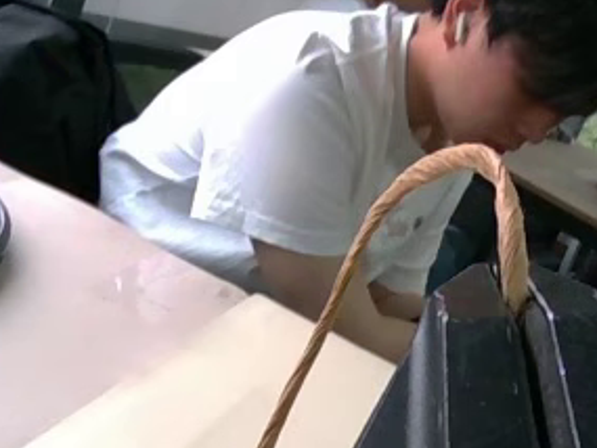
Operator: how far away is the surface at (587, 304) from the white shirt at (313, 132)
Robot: 0.735 m.
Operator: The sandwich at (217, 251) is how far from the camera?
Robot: Not in the image.
